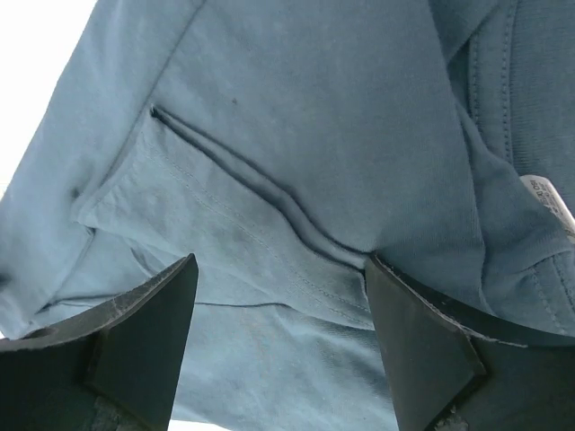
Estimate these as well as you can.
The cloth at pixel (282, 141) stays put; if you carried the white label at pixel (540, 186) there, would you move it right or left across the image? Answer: Left.
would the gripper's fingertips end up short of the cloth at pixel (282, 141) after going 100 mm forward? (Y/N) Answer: N.
